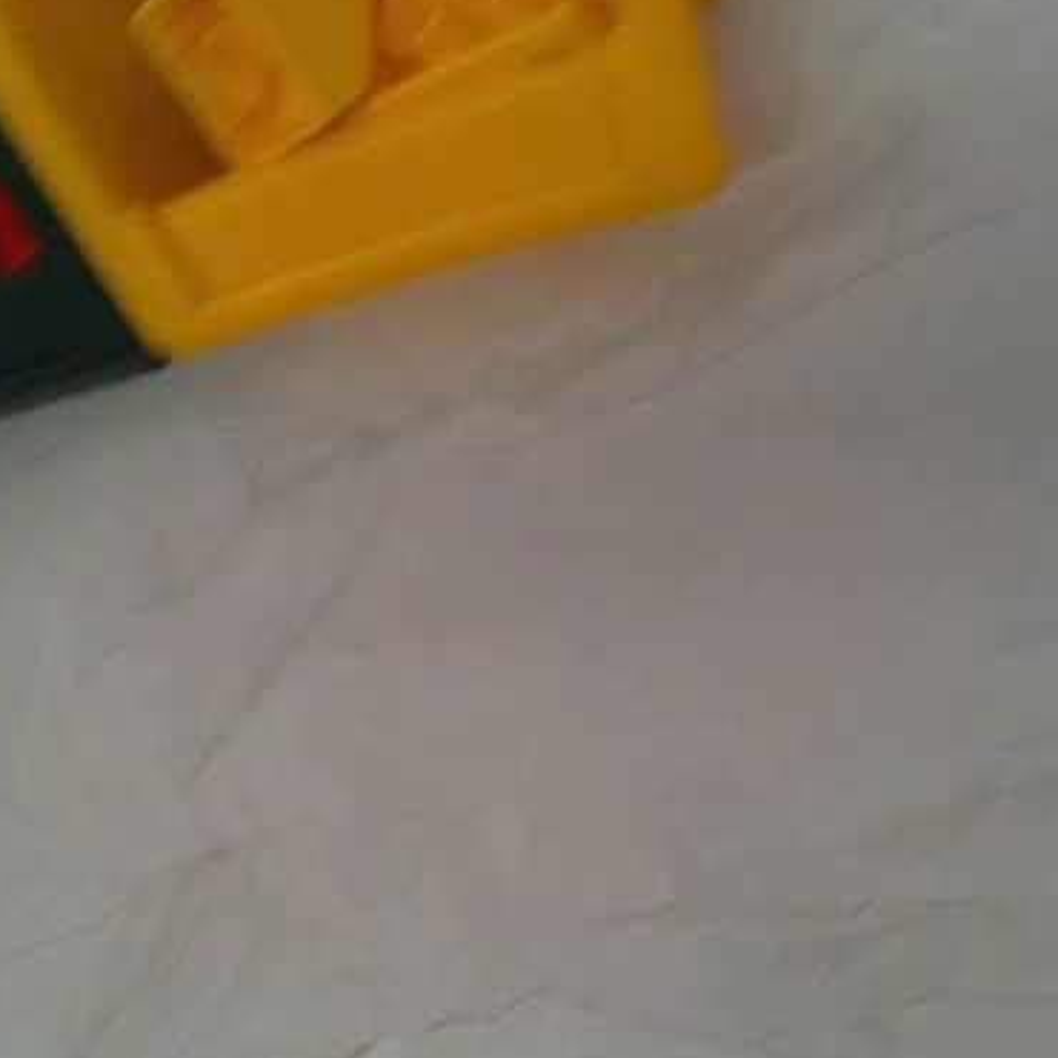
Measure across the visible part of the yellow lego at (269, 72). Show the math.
True size ≈ 3.9 cm
Opposite edges: (158, 72), (373, 72)
Size in the image = 373 - 158 = 215 px
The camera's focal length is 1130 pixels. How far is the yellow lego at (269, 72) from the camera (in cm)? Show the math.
Depth = focal length · true size / size in the image = 1130 · 3.9 / 215 = 20.5 cm
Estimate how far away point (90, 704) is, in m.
0.271
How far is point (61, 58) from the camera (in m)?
0.205
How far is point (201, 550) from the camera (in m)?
0.261
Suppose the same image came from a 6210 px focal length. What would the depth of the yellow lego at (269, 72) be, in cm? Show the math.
Depth = focal length · true size / size in the image = 6210 · 3.9 / 215 = 112.6 cm
